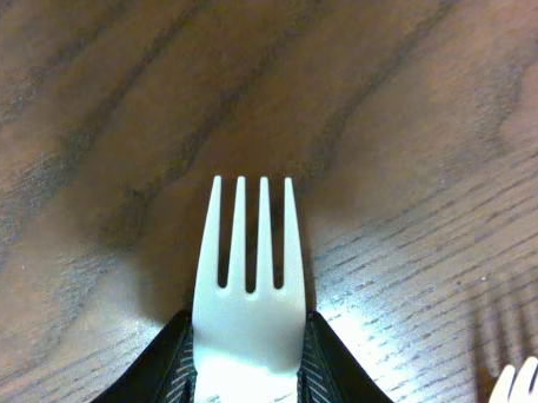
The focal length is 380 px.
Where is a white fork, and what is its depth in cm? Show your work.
Pixel: (250, 324)
Edges: (194, 295), (304, 295)
Size in pixels = 304 - 194 = 110 px
Actual size ≈ 2.5 cm
Distance from the camera = focal length × actual size / size in pixels = 380 × 2.5 / 110 = 8.6 cm
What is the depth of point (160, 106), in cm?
8.1
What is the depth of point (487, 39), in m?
0.076
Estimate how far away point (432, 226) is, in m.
0.088
